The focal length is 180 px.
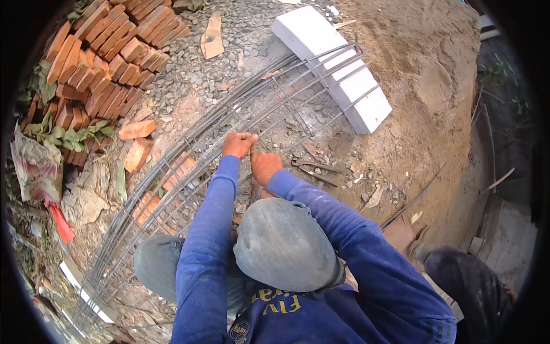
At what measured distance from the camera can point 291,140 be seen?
0.650 meters

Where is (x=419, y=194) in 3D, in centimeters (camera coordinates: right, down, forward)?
(80.5, 7.1, 71.8)

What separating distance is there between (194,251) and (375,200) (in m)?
0.782

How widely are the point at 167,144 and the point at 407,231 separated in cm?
120.0

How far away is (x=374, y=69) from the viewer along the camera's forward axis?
602mm

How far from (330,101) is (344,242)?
56.3cm

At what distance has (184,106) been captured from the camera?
58.6 cm

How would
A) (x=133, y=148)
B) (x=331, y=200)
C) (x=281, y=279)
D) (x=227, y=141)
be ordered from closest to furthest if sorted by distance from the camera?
1. (x=281, y=279)
2. (x=331, y=200)
3. (x=227, y=141)
4. (x=133, y=148)

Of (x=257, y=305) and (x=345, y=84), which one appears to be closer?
(x=257, y=305)

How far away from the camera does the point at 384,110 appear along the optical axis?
0.589m

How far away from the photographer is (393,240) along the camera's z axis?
0.719 metres

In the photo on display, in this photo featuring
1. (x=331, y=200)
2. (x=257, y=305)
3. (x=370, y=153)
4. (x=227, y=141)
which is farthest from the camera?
(x=370, y=153)

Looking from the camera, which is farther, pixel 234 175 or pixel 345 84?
pixel 345 84

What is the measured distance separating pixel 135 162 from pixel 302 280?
703 mm

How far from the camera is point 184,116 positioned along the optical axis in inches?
23.46

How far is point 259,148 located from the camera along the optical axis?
0.637 meters

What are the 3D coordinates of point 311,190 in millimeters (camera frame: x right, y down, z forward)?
(86, 19, 394)

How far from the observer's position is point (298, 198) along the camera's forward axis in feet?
1.281

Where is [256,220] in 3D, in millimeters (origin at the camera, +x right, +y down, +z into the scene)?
(-21, 49, 222)

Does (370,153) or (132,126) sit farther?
(370,153)

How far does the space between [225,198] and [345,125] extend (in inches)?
22.85

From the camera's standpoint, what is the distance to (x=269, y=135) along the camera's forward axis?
0.640 metres

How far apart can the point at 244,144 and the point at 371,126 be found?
500mm
